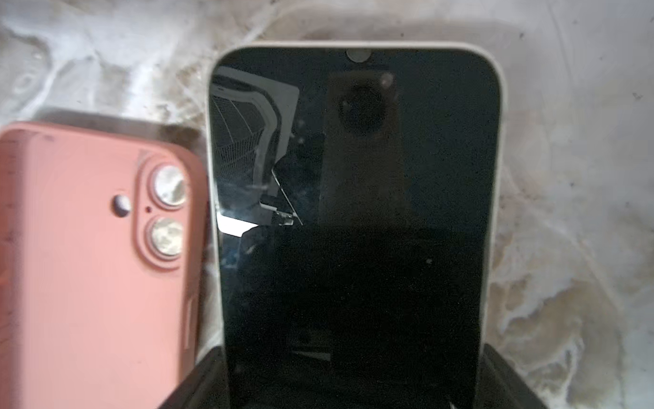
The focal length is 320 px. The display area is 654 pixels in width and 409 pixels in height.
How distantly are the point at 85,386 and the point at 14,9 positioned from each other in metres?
0.132

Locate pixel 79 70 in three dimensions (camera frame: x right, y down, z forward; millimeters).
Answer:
(-86, -44, 116)

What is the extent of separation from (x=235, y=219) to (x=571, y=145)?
0.106 meters

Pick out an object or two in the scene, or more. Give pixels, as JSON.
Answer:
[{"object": "phone", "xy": [356, 218]}]

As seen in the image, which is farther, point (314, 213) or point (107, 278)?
point (107, 278)

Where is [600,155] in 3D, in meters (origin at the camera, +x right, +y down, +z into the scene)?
(0.090, -0.015, 0.097)

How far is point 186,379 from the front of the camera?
3.33 inches

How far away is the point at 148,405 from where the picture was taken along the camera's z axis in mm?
136

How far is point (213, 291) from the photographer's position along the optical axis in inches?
4.88

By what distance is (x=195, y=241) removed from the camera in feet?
0.375

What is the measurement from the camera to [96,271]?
0.416 feet

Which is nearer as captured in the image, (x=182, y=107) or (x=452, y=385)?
(x=452, y=385)

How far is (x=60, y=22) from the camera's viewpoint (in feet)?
0.374

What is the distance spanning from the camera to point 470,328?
8.2 cm

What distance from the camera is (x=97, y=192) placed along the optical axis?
121 mm

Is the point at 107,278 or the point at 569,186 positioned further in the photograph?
the point at 107,278

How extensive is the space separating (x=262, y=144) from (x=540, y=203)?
0.300 ft

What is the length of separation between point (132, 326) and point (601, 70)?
18.2 centimetres
